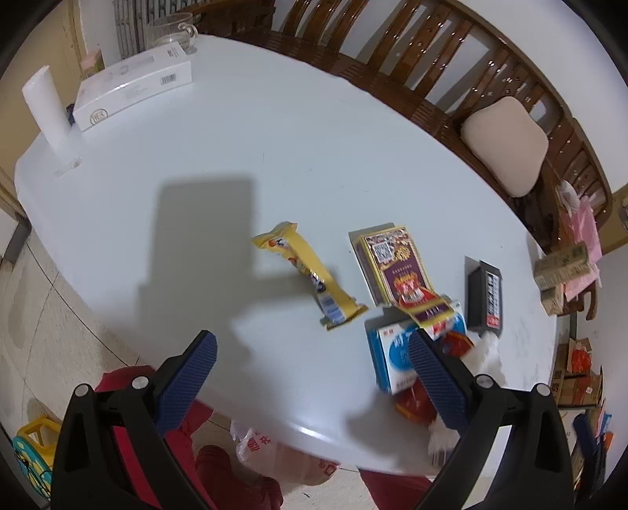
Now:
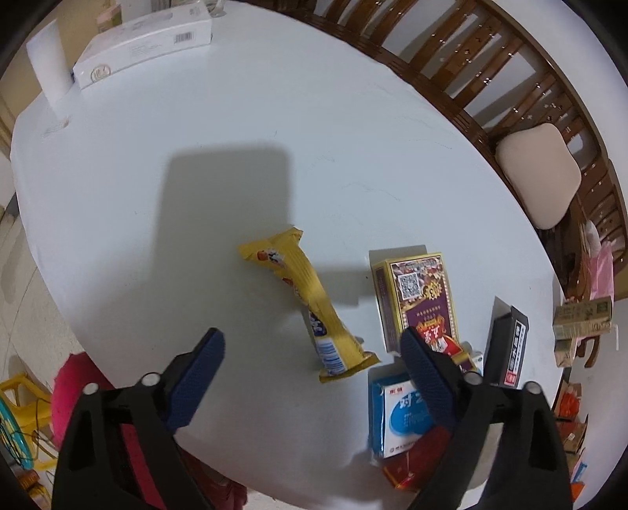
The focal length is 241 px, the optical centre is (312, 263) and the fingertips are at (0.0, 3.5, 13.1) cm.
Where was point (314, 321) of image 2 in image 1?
[316, 283]
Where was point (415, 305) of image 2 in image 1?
[389, 265]
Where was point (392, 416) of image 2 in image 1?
[390, 354]
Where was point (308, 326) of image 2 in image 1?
[311, 290]
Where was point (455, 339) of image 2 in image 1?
[430, 289]
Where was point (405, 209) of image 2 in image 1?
[373, 197]
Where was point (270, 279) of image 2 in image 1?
[279, 259]
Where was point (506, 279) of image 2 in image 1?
[476, 242]
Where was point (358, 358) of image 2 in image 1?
[354, 309]
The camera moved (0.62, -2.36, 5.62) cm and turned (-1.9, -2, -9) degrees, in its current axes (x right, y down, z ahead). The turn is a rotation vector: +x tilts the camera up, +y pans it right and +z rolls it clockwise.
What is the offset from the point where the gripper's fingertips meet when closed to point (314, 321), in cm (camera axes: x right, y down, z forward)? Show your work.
Match in image 1: (316, 283)
Lens distortion: small
Corrected for the turn = (316, 283) rotated by (1.9, 2, 9) degrees = (322, 276)
Shift in y = 276 - 321 = -45 px
Pixels from centre = 276 - 263 = 13 px
Depth = (focal length * move down - pixels from centre * move ahead) / shift = (241 * (-2.36) - 13 * 5.62) / (-45) = (-568.76 - 73.06) / (-45) = -641.82 / (-45) = 14.3 cm
Right of the camera = (x - centre x) * depth / focal length = (314 - 312) * 14.3 / 241 = 0.1 cm
Down from the camera = (y - centre y) * depth / focal length = (321 - 263) * 14.3 / 241 = 3.4 cm
Offset = (right, down, depth) - fingertips = (0.1, 3.4, 14.3) - (0.0, 3.5, 13.1) = (0.1, -0.1, 1.2) cm
Between the fingers? maybe
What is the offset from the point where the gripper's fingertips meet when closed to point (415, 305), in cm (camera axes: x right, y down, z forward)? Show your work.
Match in image 1: (389, 265)
Lens distortion: too large to triangulate
Depth by eye ~ 16.0 cm
Right of the camera ~ 7.4 cm
Down from the camera ~ 3.0 cm
Offset = (right, down, depth) - fingertips = (7.4, 3.0, 16.0) - (0.0, 3.5, 13.1) = (7.4, -0.5, 2.9) cm
Between the fingers? no
